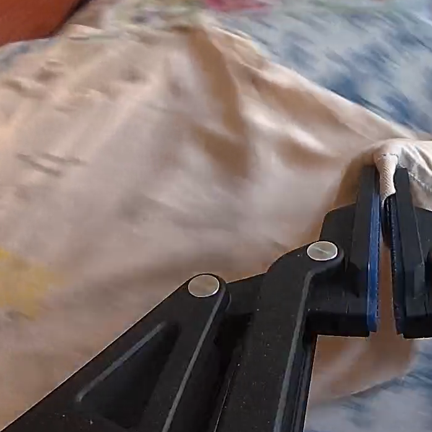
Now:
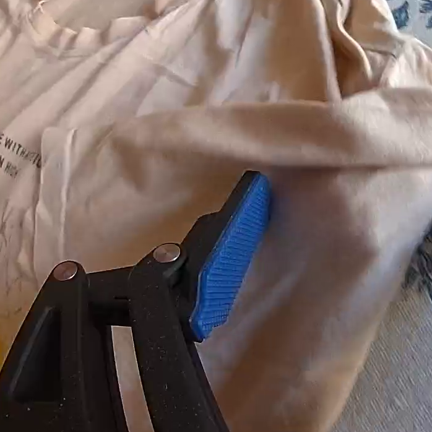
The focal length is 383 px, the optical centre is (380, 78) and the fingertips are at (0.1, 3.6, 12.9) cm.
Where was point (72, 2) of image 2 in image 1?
[76, 79]
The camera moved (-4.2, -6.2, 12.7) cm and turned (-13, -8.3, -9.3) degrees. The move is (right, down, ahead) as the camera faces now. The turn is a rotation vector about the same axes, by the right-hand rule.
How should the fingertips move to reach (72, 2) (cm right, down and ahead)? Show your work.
In image 1: (76, 79)
Lens distortion: too large to triangulate
Depth ≈ 19.2 cm
Right of the camera ≈ -20.8 cm
Down from the camera ≈ -5.1 cm
Offset = (right, down, depth) - fingertips = (-20.8, -5.1, 19.2) - (0.1, 3.6, 12.9) = (-20.9, -8.7, 6.3) cm
Between the fingers? no
